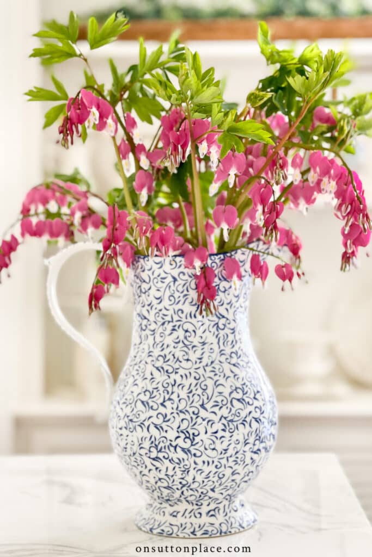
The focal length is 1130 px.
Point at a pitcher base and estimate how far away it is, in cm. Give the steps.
Position in the image: (196, 519)
Endpoints: (135, 520), (256, 517)
Apparent span = sqrt((256 - 135)^2 + (520 - 517)^2) = 121 px
True span: about 10.9 cm
Depth = focal length * true span / apparent span = 1130 * 10.9 / 121 = 101.8 cm
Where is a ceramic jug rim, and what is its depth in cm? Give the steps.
Position in the image: (182, 254)
Endpoints: (135, 257), (249, 250)
Apparent span = sqrt((249 - 135)^2 + (257 - 250)^2) = 114 px
True span: about 10.0 cm
Depth = focal length * true span / apparent span = 1130 * 10.0 / 114 = 99.1 cm
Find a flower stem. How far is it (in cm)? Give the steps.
Position in the image: (196, 193)
Endpoints: (187, 106), (204, 247)
Apparent span = sqrt((204 - 187)^2 + (247 - 106)^2) = 142 px
True span: about 12.5 cm
Depth = focal length * true span / apparent span = 1130 * 12.5 / 142 = 99.5 cm
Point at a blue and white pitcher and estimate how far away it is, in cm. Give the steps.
Position in the image: (188, 397)
Endpoints: (163, 259), (210, 536)
Apparent span = sqrt((210 - 163)^2 + (536 - 259)^2) = 281 px
True span: about 24.6 cm
Depth = focal length * true span / apparent span = 1130 * 24.6 / 281 = 98.9 cm
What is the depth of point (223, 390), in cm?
97.8
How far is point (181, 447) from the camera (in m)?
0.97
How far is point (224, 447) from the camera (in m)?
0.97
